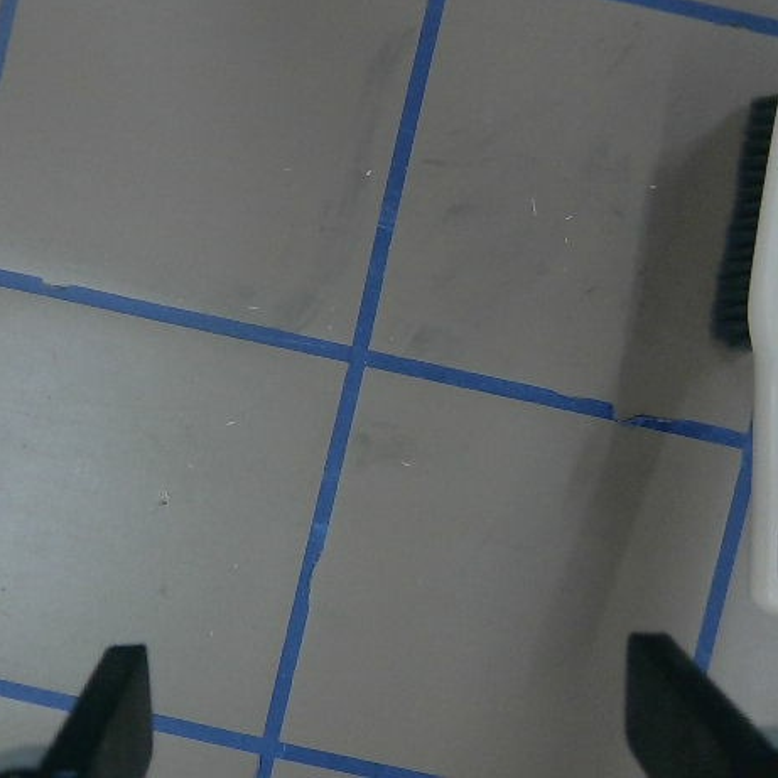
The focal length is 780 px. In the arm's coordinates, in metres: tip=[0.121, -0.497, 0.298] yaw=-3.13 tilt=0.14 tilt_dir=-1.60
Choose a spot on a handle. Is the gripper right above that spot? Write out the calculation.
Handle: pixel (777, 512)
Going straight down, the gripper lands at: (348, 494)
Error right in the picture: about 0.206 m
Error up in the picture: about -0.004 m
Picture right, in the arm's axes = (cos(yaw), sin(yaw)) = (cos(-3.13), sin(-3.13)) = (-1.000, -0.012)
Picture up, in the arm's axes = (-sin(yaw), cos(yaw)) = (0.012, -1.000)
Move = error right * picture right + error up * picture up = 0.206 * (-1.000, -0.012) + (-0.004) * (0.012, -1.000) = (-0.206, 0.002) m
New position = tip + move = (0.121, -0.497) + (-0.206, 0.002) = (-0.085, -0.495) m
Distance to move = sqrt((-0.206)^2 + 0.002^2) = 0.206 m
Lined up (within 0.02 m)? 0.206 >= 0.02, so no
